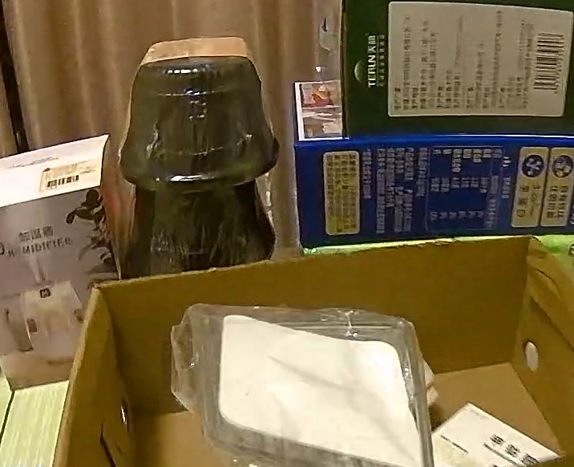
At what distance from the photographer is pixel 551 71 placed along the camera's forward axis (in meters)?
0.451

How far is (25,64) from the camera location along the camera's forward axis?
129.9 cm

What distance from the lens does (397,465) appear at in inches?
5.17

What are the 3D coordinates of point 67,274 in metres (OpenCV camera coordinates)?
(-0.184, 0.028, 0.478)

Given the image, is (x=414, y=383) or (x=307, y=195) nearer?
(x=414, y=383)

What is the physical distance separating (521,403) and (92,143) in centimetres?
43.9

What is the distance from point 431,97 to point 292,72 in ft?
3.424

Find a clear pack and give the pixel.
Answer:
[316, 395]

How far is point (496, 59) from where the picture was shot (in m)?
0.447

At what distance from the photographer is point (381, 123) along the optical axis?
472 millimetres

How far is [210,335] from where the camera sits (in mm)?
160

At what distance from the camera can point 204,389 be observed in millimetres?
142

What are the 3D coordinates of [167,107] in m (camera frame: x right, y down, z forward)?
(-0.089, -0.094, 0.431)

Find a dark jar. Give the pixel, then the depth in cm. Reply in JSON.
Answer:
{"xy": [196, 162], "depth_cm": 43.4}

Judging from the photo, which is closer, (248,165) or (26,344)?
(248,165)

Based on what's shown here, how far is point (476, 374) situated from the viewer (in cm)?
48.9

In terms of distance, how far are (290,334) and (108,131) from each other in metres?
1.374

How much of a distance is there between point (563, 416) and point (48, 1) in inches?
53.96

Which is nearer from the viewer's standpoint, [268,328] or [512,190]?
[268,328]

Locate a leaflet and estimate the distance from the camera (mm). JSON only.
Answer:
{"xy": [491, 453], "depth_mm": 379}
